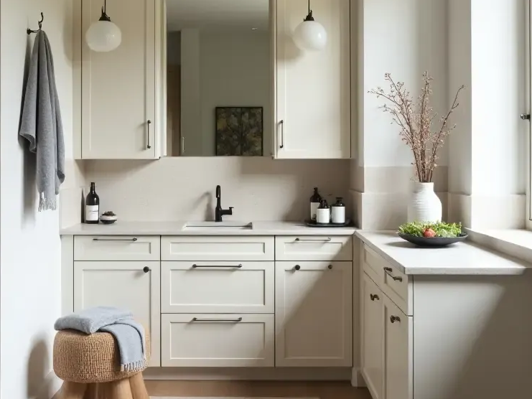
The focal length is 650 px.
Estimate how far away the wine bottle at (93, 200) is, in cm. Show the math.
Edges: (92, 181), (92, 223)
True size ≈ 24.2 cm
Apparent size = 223 − 181 = 42 px
Distance from the camera = focal length × true size / apparent size = 650 × 24.2 / 42 = 374.5 cm
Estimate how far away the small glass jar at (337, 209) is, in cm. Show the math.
Edges: (337, 197), (338, 224)
True size ≈ 15.2 cm
Apparent size = √((338 − 337)² + (224 − 197)²) = 27 px
Distance from the camera = focal length × true size / apparent size = 650 × 15.2 / 27 = 365.9 cm
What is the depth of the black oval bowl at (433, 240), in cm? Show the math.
Edges: (398, 236), (467, 237)
True size ≈ 29.6 cm
Apparent size = √((467 − 398)² + (237 − 236)²) = 69 px
Distance from the camera = focal length × true size / apparent size = 650 × 29.6 / 69 = 278.8 cm
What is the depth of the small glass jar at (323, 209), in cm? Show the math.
Edges: (322, 198), (322, 224)
True size ≈ 14.3 cm
Apparent size = 224 − 198 = 26 px
Distance from the camera = focal length × true size / apparent size = 650 × 14.3 / 26 = 357.5 cm
